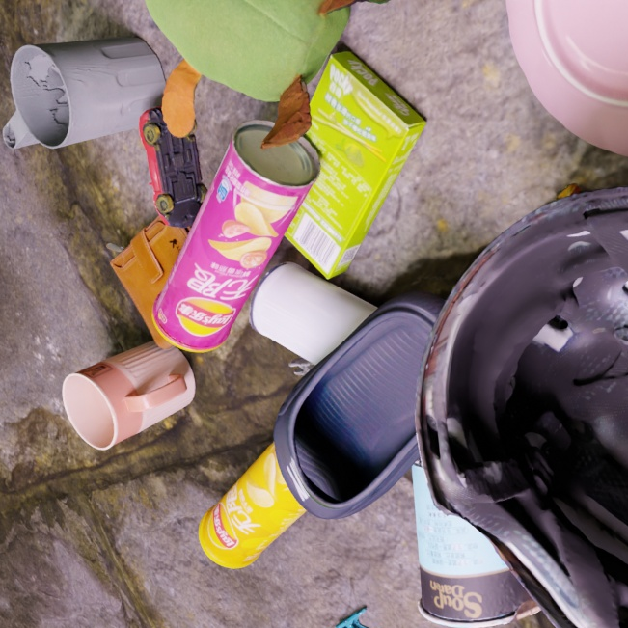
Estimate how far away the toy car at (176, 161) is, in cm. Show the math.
Edges: (158, 108), (183, 229)
Real size across the line of sight ≈ 10.9 cm
Size in pixels = √((183 - 158)² + (229 - 108)²) = 124 px
Focal length ≈ 890 px
Depth = focal length · real size / size in pixels = 890 · 10.9 / 124 = 78.2 cm
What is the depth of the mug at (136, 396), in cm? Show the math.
Edges: (67, 419), (190, 366)
Real size across the line of sight ≈ 13.5 cm
Size in pixels = √((190 - 67)² + (419 - 366)²) = 134 px
Depth = focal length · real size / size in pixels = 890 · 13.5 / 134 = 89.7 cm
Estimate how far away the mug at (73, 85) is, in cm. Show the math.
Edges: (11, 94), (165, 81)
Real size across the line of sight ≈ 13.7 cm
Size in pixels = √((165 - 11)² + (94 - 81)²) = 155 px
Depth = focal length · real size / size in pixels = 890 · 13.7 / 155 = 78.7 cm
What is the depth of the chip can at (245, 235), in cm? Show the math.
Edges: (292, 143), (186, 351)
Real size across the line of sight ≈ 18.9 cm
Size in pixels = √((292 - 186)² + (351 - 143)²) = 233 px
Depth = focal length · real size / size in pixels = 890 · 18.9 / 233 = 72.2 cm
